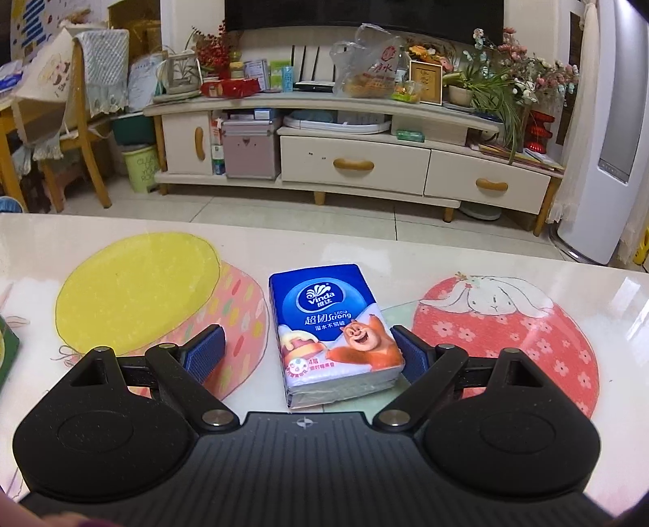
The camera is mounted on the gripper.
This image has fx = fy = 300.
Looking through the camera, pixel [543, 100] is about 829mm away.
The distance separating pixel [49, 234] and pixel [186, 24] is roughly 1179mm.
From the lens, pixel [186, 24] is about 907mm away.
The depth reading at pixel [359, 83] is 844mm.
